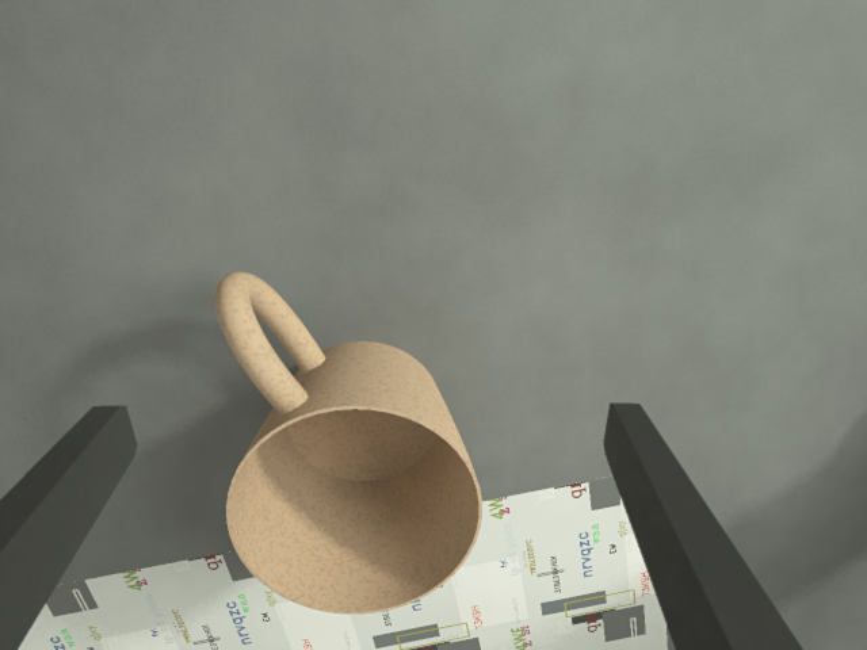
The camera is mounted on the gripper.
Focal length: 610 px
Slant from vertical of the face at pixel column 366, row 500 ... 7°
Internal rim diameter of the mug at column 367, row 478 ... 75 mm
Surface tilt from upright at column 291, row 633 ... 90°
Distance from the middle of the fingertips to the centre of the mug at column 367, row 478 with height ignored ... 72 mm
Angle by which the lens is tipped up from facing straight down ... 22°
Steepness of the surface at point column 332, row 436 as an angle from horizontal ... 0°
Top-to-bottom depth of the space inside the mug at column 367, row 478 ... 61 mm
